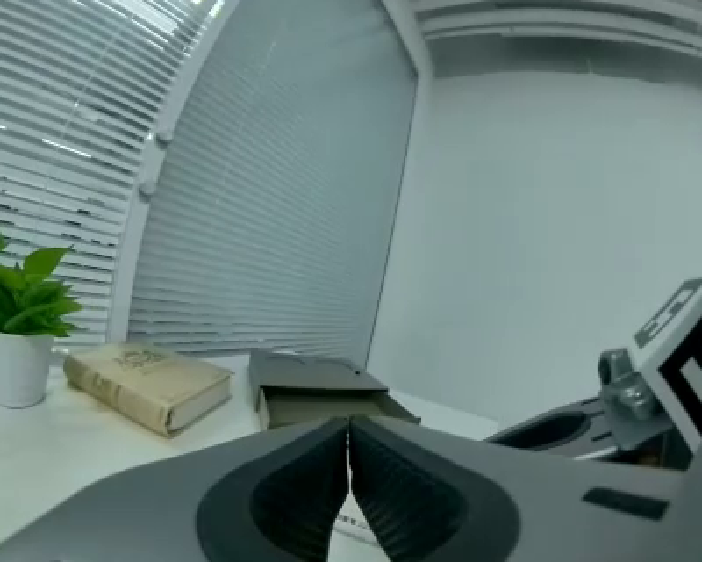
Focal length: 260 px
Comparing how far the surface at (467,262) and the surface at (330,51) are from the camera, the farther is the surface at (467,262).
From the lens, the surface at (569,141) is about 113 cm away.
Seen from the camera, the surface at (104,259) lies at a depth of 36 cm.
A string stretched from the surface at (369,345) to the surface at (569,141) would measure 157 cm.
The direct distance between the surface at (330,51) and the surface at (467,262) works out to 106 cm.
